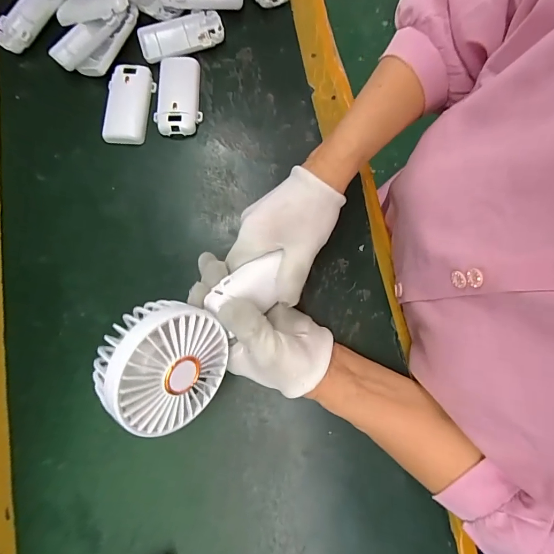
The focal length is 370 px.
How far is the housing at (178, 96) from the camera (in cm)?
41.4
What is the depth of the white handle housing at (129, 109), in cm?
40.9
